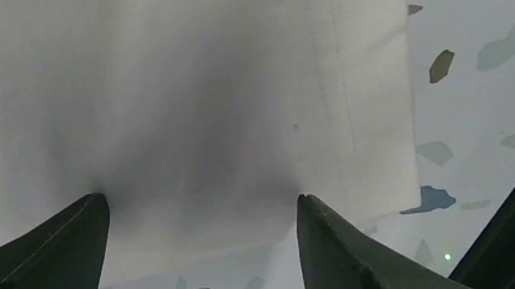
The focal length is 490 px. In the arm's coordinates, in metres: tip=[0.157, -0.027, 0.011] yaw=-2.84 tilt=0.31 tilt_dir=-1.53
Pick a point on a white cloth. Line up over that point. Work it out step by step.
White cloth: at (142, 11)
Spot straight below the gripper: (199, 191)
Gap right in the image: about -0.013 m
Gap up in the image: about 0.059 m
Image right, in the arm's axes = (cos(yaw), sin(yaw)) = (cos(-2.84), sin(-2.84)) = (-0.955, -0.297)
Image up, in the arm's axes = (-sin(yaw), cos(yaw)) = (0.297, -0.955)
Move = gap right * image right + gap up * image up = -0.013 * (-0.955, -0.297) + 0.059 * (0.297, -0.955) = (0.030, -0.052) m
Goal = tip + move = (0.157, -0.027) + (0.030, -0.052) = (0.187, -0.079) m
Length of the move = sqrt(0.030^2 + (-0.052)^2) = 0.060 m
Lined up to begin with (within 0.02 m)? 0.060 >= 0.02, so no
